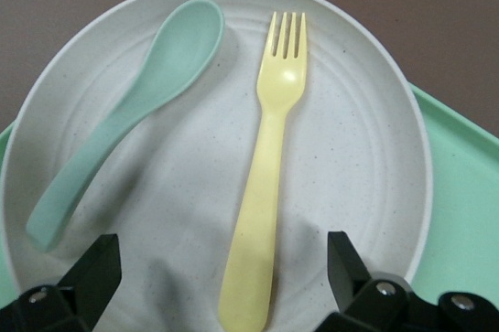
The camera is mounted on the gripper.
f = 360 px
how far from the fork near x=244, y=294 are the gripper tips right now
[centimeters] ~2.2cm
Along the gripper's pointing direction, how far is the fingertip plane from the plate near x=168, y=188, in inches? ~0.8in
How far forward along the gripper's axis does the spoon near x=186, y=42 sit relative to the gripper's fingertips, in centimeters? ~3.0cm
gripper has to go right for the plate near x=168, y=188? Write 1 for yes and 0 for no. 0
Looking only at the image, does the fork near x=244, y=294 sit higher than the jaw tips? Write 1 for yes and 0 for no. 0
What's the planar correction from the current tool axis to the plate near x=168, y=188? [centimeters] 3.0cm left, 2.1cm up
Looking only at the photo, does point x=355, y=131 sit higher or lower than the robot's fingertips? higher
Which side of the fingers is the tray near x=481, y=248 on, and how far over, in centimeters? 11.7cm right
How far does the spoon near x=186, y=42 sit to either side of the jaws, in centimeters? 2.1cm left
